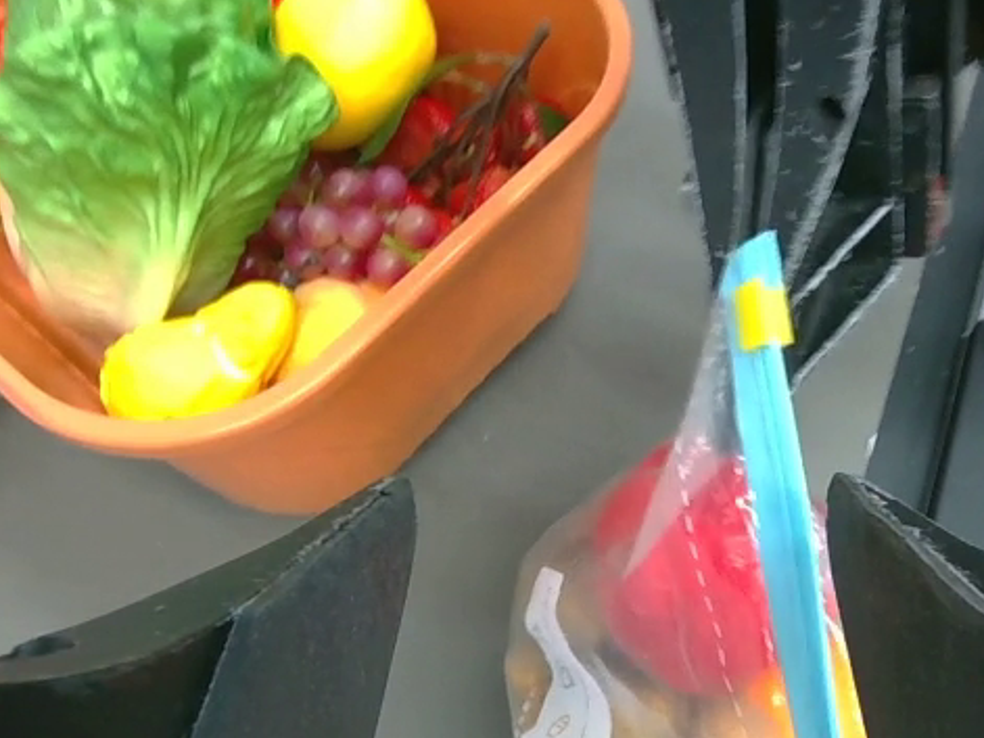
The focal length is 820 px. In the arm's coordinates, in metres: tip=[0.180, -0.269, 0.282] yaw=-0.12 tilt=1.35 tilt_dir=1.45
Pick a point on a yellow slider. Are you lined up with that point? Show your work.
Yellow slider: pixel (763, 312)
Where the gripper would land, going straight down: (611, 690)
Offset right in the picture ≈ 0.033 m
Offset up in the picture ≈ 0.047 m
Picture right, in the arm's axes = (cos(yaw), sin(yaw)) = (cos(-0.12), sin(-0.12)) = (0.993, -0.120)
Picture up, in the arm's axes = (-sin(yaw), cos(yaw)) = (0.120, 0.993)
Move = offset right · picture right + offset up · picture up = 0.033 · (0.993, -0.120) + 0.047 · (0.120, 0.993) = (0.038, 0.043) m
Goal = tip + move = (0.180, -0.269) + (0.038, 0.043) = (0.218, -0.226) m
Distance to move = √(0.038² + 0.043²) = 0.057 m
Lined up (within 0.02 m)? 0.057 ≥ 0.02, so no
